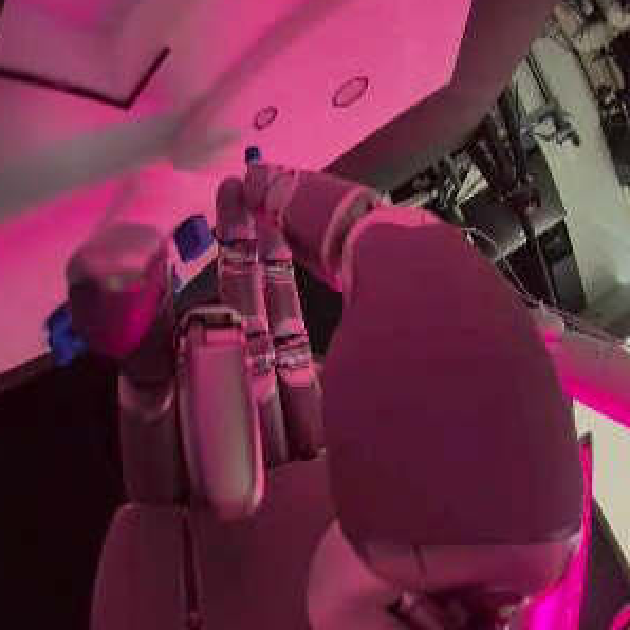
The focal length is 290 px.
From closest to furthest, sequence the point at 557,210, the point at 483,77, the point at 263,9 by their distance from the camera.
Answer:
the point at 263,9
the point at 483,77
the point at 557,210

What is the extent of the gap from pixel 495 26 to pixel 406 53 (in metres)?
0.089

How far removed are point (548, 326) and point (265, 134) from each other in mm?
494

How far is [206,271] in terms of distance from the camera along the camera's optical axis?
1.081 feet

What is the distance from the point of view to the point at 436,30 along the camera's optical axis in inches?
4.71

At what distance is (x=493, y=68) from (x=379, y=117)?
14.8 centimetres

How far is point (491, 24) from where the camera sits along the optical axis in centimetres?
13.1

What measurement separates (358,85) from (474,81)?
183mm

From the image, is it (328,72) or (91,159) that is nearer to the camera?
(91,159)

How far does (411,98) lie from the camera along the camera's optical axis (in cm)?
19.3

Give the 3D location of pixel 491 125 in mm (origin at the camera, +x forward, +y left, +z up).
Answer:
(452, -353, 303)

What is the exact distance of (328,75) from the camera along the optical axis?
11.5cm

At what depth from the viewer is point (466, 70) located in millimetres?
189

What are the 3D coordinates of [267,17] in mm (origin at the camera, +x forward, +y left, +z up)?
(72, 17, 76)

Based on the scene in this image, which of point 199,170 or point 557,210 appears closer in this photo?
point 199,170

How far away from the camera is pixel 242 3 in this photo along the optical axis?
0.062 meters

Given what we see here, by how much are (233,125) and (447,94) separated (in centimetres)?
22.1

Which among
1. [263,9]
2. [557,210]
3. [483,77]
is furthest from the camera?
[557,210]

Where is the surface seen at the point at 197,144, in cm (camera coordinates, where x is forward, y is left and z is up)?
(11.3, 5.4, 6.0)

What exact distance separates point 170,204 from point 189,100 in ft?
0.213

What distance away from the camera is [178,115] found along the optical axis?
92 millimetres

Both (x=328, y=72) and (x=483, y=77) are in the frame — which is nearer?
(x=328, y=72)

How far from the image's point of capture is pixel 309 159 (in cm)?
20.2
